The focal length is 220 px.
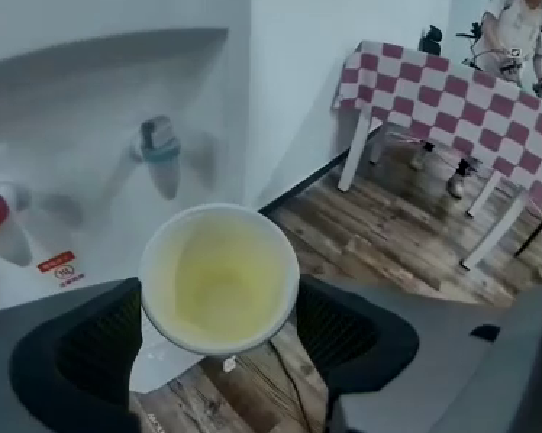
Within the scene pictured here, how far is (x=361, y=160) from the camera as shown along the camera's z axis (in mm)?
1410

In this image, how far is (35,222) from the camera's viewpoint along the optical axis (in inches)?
3.73

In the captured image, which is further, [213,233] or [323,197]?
[323,197]

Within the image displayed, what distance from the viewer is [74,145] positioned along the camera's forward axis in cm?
9.2

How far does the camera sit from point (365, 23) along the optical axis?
0.730 meters

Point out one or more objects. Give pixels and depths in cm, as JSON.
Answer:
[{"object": "cup", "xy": [219, 275], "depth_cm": 10.3}]

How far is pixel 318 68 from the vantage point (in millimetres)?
655

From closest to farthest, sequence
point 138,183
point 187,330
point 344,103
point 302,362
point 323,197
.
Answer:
point 187,330 < point 138,183 < point 302,362 < point 344,103 < point 323,197

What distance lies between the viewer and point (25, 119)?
0.059 meters

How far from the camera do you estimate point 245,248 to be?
10.3 cm

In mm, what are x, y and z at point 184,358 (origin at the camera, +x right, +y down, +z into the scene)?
(-188, 353, 471)

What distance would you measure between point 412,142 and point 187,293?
7.229ft

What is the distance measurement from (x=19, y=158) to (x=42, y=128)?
2.3cm

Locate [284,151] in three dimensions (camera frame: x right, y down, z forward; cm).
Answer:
(5.6, -23.6, 78.6)

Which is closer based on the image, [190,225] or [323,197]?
[190,225]

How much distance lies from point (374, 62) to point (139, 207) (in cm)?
93.7

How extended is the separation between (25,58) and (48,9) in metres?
0.025

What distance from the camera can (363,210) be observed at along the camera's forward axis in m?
1.070
